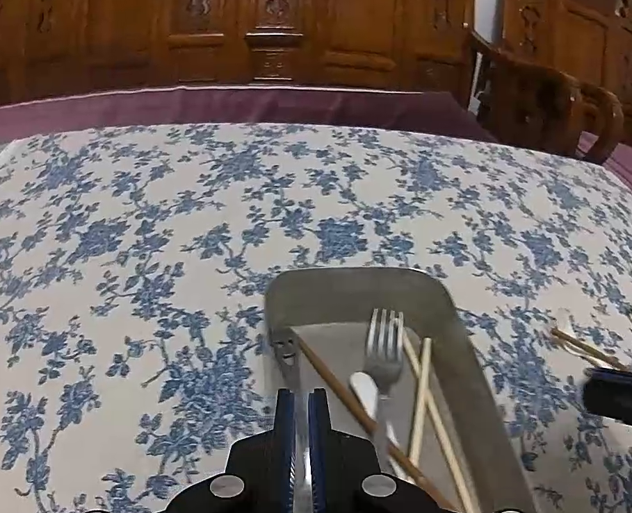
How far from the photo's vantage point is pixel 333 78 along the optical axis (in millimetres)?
1169

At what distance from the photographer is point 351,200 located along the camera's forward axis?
18.02 inches

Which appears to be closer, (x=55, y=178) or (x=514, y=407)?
(x=514, y=407)

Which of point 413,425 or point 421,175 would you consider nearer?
point 413,425

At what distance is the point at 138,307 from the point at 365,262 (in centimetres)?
19.7

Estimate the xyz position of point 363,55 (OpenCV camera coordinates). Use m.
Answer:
(0.142, -0.590, 1.152)

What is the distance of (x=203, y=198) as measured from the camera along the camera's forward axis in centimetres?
43.6

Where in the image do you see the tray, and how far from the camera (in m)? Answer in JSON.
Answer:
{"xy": [477, 372], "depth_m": 0.233}

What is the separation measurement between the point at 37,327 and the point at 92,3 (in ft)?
3.820

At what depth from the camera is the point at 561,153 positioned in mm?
750

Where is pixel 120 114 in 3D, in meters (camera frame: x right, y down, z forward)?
(-0.467, -0.355, 0.922)

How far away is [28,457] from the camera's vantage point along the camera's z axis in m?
0.200

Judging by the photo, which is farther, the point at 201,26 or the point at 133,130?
the point at 201,26

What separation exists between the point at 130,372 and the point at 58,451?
7.5cm

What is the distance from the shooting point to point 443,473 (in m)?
0.227

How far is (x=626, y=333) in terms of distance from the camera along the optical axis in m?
0.339

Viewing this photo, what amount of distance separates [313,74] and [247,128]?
26.49 inches

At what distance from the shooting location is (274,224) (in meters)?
0.409
